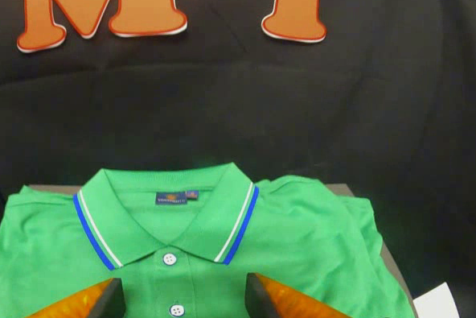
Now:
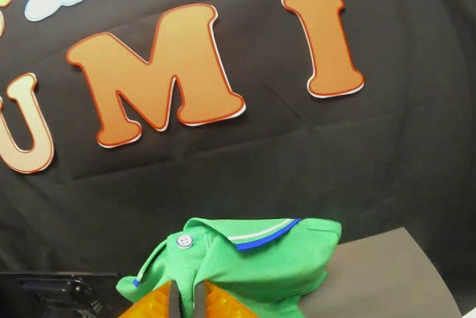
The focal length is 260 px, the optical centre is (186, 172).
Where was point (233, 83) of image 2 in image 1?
[179, 0]
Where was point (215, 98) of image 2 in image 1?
[155, 12]
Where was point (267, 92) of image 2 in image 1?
[215, 17]
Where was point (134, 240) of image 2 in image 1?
[40, 158]
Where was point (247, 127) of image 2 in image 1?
[183, 49]
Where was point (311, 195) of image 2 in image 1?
[239, 136]
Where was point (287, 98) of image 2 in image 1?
[236, 28]
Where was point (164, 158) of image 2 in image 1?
[85, 67]
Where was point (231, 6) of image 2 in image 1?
out of view
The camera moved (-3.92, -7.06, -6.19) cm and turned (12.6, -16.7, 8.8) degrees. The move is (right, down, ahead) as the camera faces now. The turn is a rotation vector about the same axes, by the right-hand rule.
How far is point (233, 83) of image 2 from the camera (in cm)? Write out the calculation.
Match in image 1: (179, 0)
Lens distortion: too large to triangulate
Depth ≈ 54.3 cm
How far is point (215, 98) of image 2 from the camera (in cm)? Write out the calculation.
Match in image 1: (155, 12)
Lens distortion: too large to triangulate
Depth ≈ 56.2 cm
